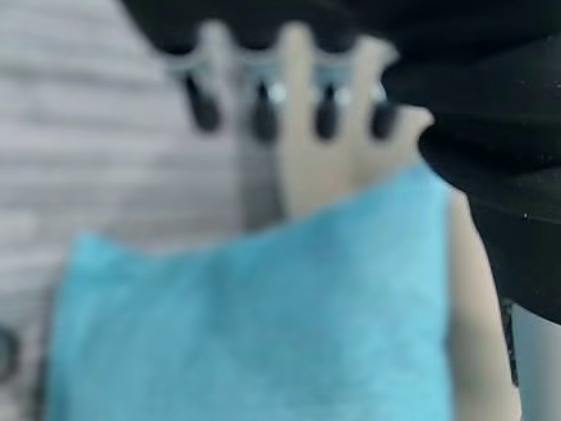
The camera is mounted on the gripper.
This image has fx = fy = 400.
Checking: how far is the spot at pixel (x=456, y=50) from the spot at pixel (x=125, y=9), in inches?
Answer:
2.9
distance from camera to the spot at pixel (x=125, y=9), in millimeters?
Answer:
95
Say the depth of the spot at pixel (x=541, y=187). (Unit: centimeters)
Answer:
6.3
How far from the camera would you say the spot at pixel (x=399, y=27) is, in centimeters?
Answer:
7.0
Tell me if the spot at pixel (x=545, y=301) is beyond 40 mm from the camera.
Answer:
yes
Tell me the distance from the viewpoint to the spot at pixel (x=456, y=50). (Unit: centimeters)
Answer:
6.5
